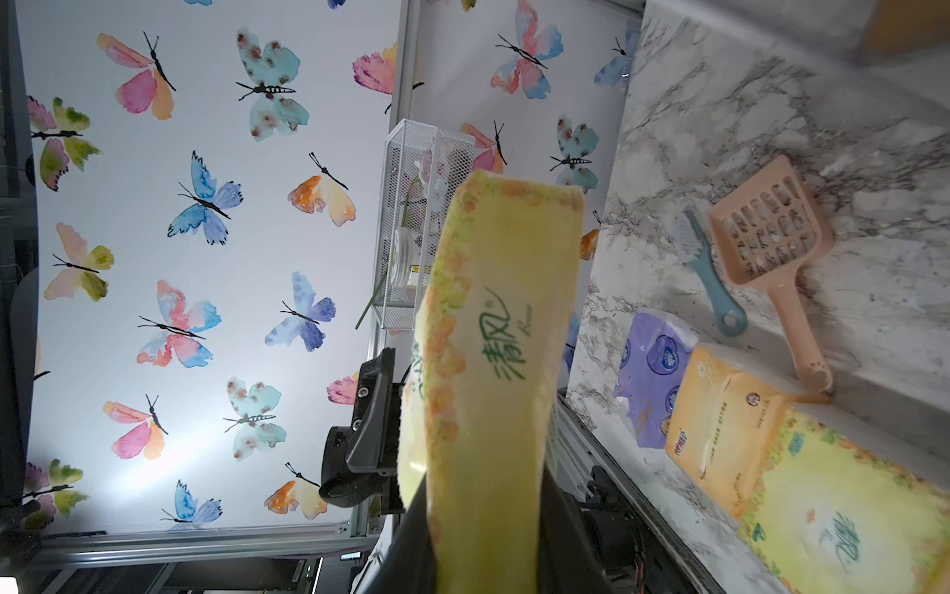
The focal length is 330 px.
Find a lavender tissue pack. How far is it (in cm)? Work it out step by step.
Pixel: (661, 341)
Endpoints: (633, 431), (670, 314)
Size in the image = √((670 − 633)² + (431 − 314)²) = 123 px
True size ≈ 14.3 cm
Distance = focal length × true size / size in the image = 330 × 14.3 / 123 = 38.4 cm
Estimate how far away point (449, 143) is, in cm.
44.1
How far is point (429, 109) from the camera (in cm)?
58.6
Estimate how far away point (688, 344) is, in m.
0.364
